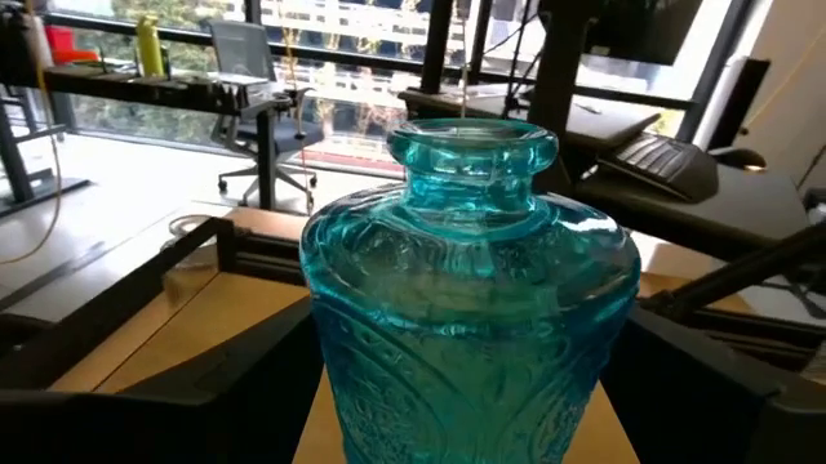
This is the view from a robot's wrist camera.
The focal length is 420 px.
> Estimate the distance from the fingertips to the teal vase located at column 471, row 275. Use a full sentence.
The distance separating the teal vase located at column 471, row 275 from the fingertips is 4 cm.
